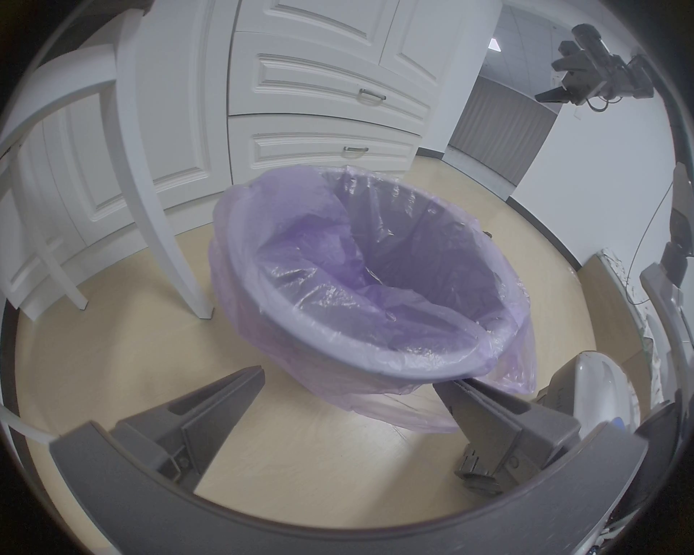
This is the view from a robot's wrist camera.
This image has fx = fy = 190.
depth from camera for the point at (268, 401)
[m]
Answer:
0.230m
The point at (495, 168) is less than 2.3m from camera, true?
Answer:
no
I need to know: is the point at (422, 167) over 3m from the camera?
Answer:
no
distance from camera to the point at (391, 158)? [m]
Answer:
0.696m
